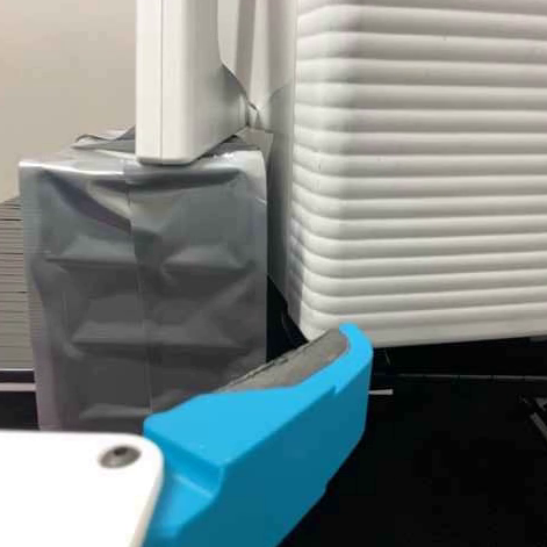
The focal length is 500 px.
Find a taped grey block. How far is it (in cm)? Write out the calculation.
Pixel: (145, 283)
Edge pixels: (29, 288), (266, 279)
Size in pixels = sqrt((266 - 29)**2 + (288 - 279)**2) = 237 px
True size ~ 9.1 cm
Distance = focal length * true size / size in pixels = 500 * 9.1 / 237 = 19.2 cm
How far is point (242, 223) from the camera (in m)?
0.193
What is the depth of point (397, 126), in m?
0.176
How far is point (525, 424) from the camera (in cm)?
55.9
